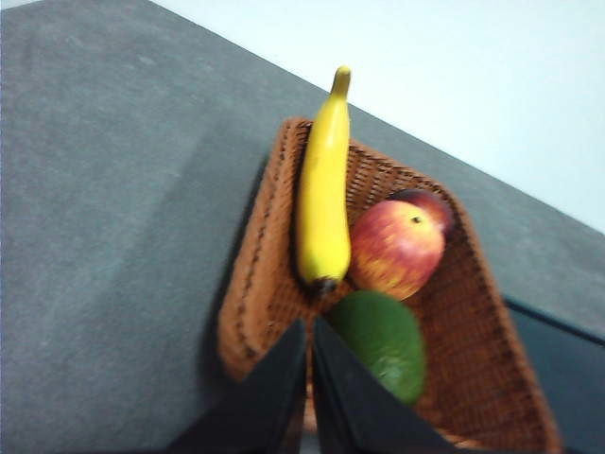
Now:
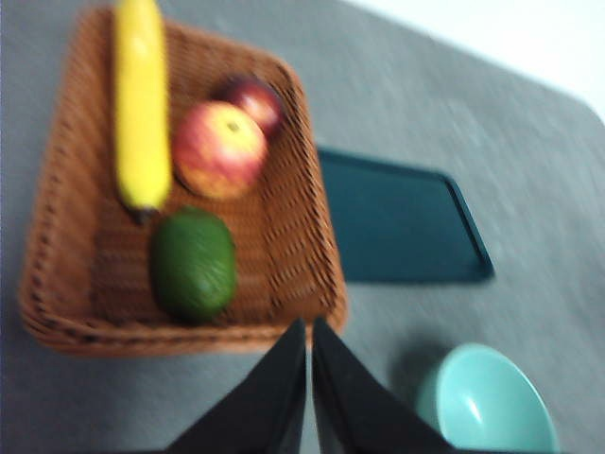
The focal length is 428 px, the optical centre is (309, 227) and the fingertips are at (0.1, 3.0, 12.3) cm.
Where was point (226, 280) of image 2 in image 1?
[414, 372]
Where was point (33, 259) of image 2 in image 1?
[240, 286]
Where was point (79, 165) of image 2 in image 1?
[275, 233]
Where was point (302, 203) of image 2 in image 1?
[482, 317]
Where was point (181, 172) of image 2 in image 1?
[357, 264]
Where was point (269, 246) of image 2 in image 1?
[440, 366]
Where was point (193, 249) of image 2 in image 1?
[383, 323]
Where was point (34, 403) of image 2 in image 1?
out of view
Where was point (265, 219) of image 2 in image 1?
[432, 336]
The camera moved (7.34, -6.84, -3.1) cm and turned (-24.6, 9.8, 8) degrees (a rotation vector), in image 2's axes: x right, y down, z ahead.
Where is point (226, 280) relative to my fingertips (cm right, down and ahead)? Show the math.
In image 1: (414, 372)
Lens distortion: small
Corrected for the turn = (414, 372) rotated by (24.6, -9.8, -8) degrees = (340, 172)
Parallax in x = 340 − 226 = 114 px
Pixels from centre = 340 − 309 = 31 px
Depth = (focal length × move right − pixels from centre × move ahead) ÷ parallax = (428 × 7.34 − 31 × (-3.1)) ÷ 114 = (3141.52 − (-96.1)) ÷ 114 = 3237.62 ÷ 114 = 28.4 cm
Right of the camera = (x − centre x) × depth ÷ focal length = (226 − 309) × 28.4 ÷ 428 = -5.5 cm
Down from the camera = (y − centre y) × depth ÷ focal length = (280 − 227) × 28.4 ÷ 428 = 3.5 cm
Offset = (right, down, depth) − fingertips = (-5.5, 3.5, 28.4) − (0.1, 3.0, 12.3) = (-5.6, 0.5, 16.1) cm
Would the fingertips close on that exact spot? no
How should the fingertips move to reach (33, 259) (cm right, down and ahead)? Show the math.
In image 1: (240, 286)
Lens distortion: small
Corrected for the turn = (240, 286) rotated by (24.6, -9.8, -8) degrees = (154, 112)
Parallax in y = 112 − 259 = -147 px
Pixels from centre = 112 − 227 = -115 px
Depth = (focal length × move down − pixels from centre × move ahead) ÷ parallax = (428 × (-6.84) − (-115) × (-3.1)) ÷ (-147) = (-2927.52 − 356.5) ÷ (-147) = -3284.02 ÷ (-147) = 22.3 cm
Right of the camera = (x − centre x) × depth ÷ focal length = (33 − 309) × 22.3 ÷ 428 = -14.4 cm
Down from the camera = (y − centre y) × depth ÷ focal length = (259 − 227) × 22.3 ÷ 428 = 1.7 cm
Offset = (right, down, depth) − fingertips = (-14.4, 1.7, 22.3) − (0.1, 3.0, 12.3) = (-14.5, -1.3, 10.0) cm
Would the fingertips close on that exact spot? no
